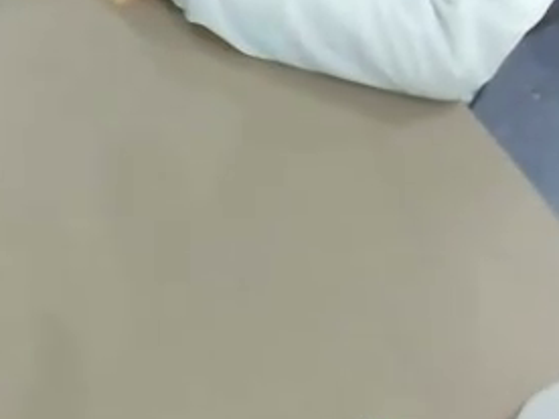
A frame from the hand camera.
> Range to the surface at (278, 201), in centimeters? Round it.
55 cm
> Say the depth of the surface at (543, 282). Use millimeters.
573 mm
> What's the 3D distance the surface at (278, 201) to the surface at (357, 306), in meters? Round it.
0.10 m
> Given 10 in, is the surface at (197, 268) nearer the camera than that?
Nope
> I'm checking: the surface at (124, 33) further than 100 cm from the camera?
Nope
